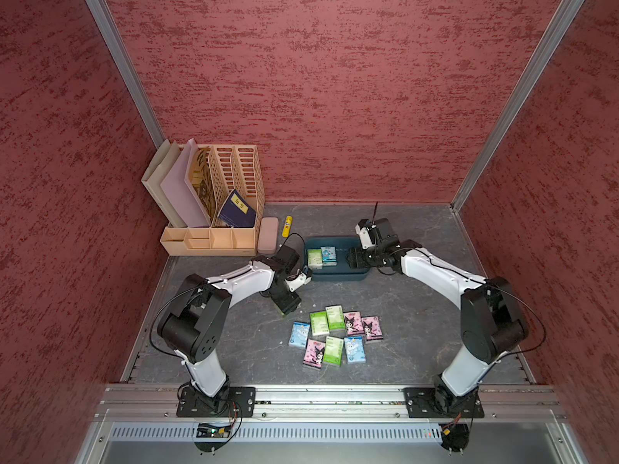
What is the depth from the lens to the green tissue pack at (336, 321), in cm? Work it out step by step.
Edges: (333, 305), (338, 337)
Real size ≈ 9.7 cm
Size in pixels = √((338 - 333)² + (337 - 305)²) = 32 px
Focal length ≈ 280 px
Distance = focal length · real size / size in pixels = 280 · 9.7 / 32 = 84.9 cm
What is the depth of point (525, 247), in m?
0.882
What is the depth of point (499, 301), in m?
0.516
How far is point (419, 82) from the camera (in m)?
0.868
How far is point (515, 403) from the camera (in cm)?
78.1
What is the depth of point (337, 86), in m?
0.876
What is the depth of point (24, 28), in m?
0.545
